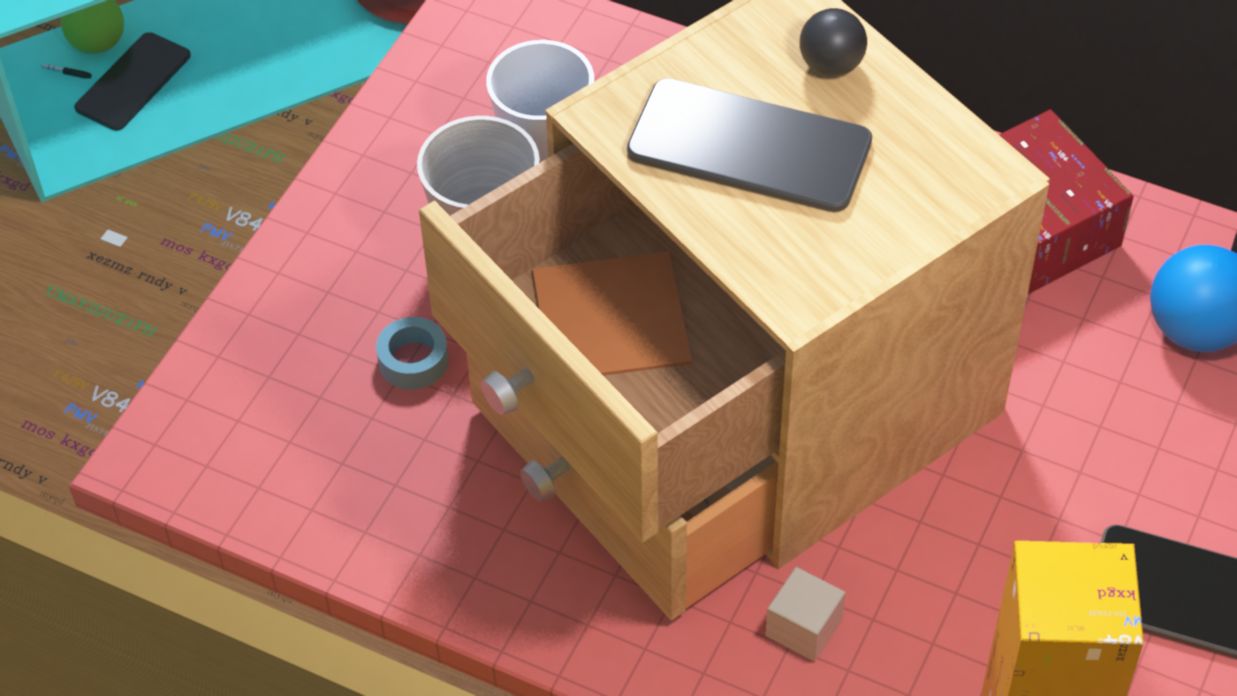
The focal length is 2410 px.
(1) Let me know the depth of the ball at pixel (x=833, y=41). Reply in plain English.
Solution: 1.49 metres, roughly.
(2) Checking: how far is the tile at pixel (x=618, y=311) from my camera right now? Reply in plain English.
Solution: It's roughly 1.55 metres from the lens.
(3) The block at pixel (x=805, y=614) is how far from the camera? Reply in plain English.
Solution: Estimated at 1.53 metres.
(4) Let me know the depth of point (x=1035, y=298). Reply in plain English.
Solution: The depth is 1.72 metres.
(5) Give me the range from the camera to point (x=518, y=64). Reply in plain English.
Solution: Roughly 1.74 metres.
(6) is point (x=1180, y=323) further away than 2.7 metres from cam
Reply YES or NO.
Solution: NO.
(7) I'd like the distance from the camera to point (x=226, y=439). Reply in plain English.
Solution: It's about 1.66 metres away.
